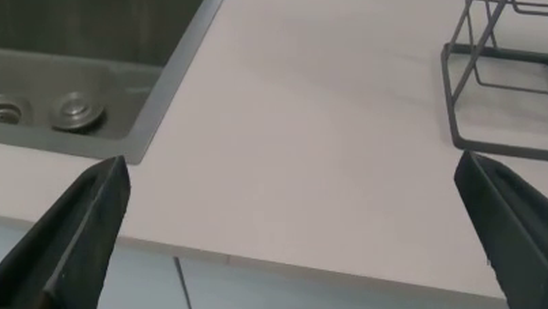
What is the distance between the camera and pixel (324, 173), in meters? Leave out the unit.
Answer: 0.371
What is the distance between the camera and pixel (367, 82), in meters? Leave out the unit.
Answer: 0.455
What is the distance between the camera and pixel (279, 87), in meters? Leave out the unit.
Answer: 0.442
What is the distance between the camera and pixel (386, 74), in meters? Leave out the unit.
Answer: 0.466
